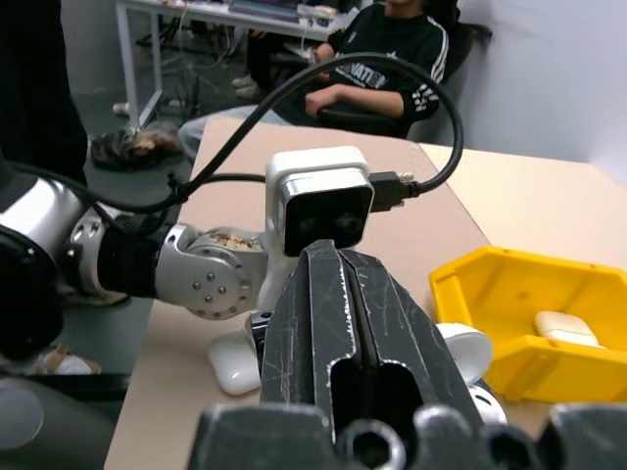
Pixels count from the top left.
The camera sees the spot at pixel 163,213 at a depth of 25.6 cm.
The depth of the spot at pixel 203,367 is 29.4 cm.
In this photo, of the spot at pixel 317,184 and the spot at pixel 402,185, the more distant one is the spot at pixel 402,185.
Subtracting the depth of the spot at pixel 52,289 from that of the spot at pixel 602,304 gives 11.4 cm.
The distance from the camera to the spot at pixel 103,233 is 24.7 cm.
The real-world distance between the spot at pixel 317,184 and the spot at pixel 602,304 is approximately 34.8 cm.
A string stretched from the spot at pixel 402,185 to the spot at pixel 163,213 would measure 15.6 cm.
